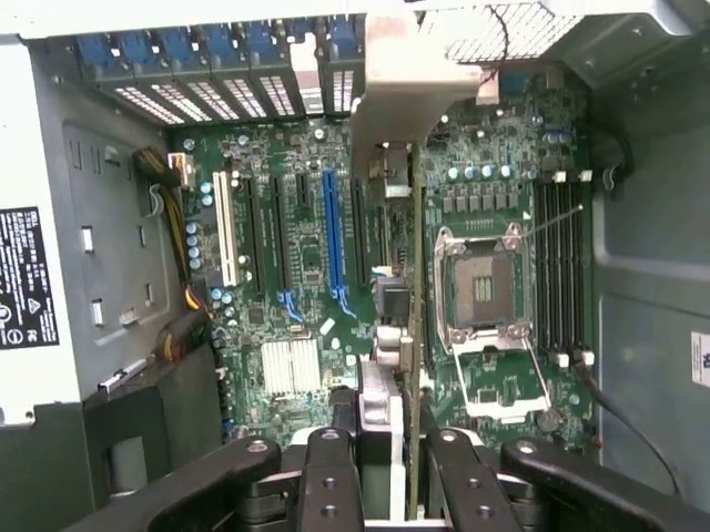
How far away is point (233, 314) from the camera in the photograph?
34.8 centimetres

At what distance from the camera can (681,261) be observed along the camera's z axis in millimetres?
261

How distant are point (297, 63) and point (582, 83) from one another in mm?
238

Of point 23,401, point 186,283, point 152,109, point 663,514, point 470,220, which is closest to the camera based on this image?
point 663,514

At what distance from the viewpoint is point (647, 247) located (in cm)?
29.2

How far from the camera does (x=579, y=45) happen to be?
26.6 centimetres

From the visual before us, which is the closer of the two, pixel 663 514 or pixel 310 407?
pixel 663 514

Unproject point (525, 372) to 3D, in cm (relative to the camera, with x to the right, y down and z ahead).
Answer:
(14.1, 8.4, 35.8)

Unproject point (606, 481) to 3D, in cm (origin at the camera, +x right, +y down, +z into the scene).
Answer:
(5.0, 4.2, 8.6)

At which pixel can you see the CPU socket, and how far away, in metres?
[484,288], 0.350 metres

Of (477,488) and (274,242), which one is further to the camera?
(274,242)

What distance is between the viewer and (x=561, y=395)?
361mm

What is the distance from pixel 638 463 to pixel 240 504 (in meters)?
0.333

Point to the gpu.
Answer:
(415,331)

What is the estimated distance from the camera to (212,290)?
0.343 metres

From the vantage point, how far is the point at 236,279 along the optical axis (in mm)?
334

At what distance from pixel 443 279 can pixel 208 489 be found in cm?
28.4

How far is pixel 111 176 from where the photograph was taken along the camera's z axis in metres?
0.251

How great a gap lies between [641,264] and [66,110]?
358mm
